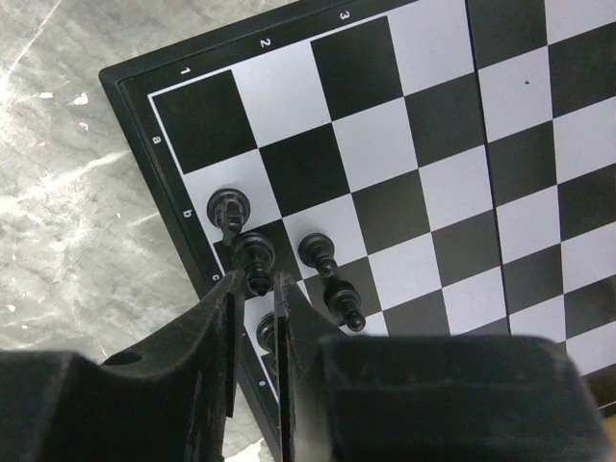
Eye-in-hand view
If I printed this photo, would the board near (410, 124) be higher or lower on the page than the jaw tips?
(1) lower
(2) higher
(2) higher
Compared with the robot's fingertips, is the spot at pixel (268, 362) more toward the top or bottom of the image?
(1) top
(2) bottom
(2) bottom
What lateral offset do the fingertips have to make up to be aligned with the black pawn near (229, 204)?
left 1.2cm
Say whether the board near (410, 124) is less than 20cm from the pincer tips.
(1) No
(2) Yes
(2) Yes
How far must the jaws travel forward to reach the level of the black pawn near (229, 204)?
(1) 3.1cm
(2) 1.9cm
(1) 3.1cm
